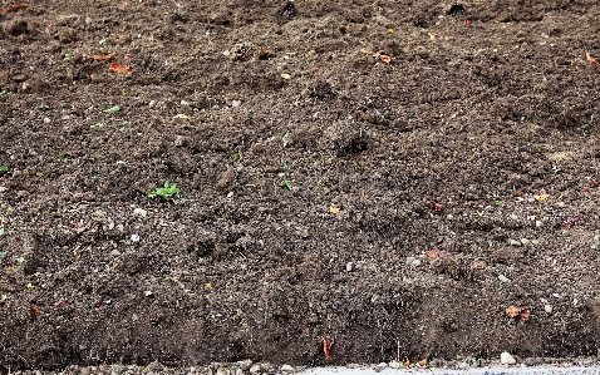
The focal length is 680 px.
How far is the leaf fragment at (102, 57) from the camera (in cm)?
407.8
